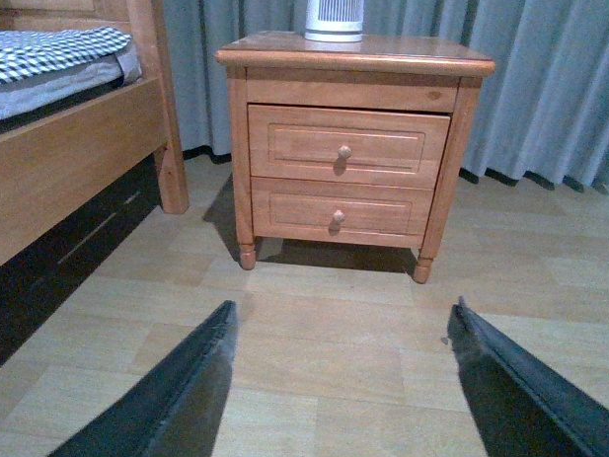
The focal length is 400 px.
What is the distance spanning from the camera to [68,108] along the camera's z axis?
68.1 cm

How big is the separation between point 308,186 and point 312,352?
326mm

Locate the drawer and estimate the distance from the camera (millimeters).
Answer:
(347, 145), 755 millimeters

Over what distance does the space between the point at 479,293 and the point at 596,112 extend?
79.1 cm

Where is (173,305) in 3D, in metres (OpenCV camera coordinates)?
(-0.274, 0.161, 0.818)

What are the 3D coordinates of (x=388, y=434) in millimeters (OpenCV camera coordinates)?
(127, 312, 587)

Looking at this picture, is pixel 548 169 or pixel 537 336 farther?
pixel 548 169

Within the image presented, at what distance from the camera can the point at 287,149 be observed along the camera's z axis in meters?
0.77

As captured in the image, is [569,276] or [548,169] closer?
[569,276]

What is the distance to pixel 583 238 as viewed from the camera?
3.626 ft

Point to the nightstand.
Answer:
(386, 53)

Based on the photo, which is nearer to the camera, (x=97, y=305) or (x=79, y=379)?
(x=79, y=379)

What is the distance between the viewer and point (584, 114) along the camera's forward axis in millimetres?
1198

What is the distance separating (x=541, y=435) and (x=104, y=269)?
985 millimetres

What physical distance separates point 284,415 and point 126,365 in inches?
11.42

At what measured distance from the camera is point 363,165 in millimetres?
772

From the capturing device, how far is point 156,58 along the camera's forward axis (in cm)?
89.7

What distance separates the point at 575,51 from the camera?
44.65 inches

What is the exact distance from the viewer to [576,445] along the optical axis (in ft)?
0.20
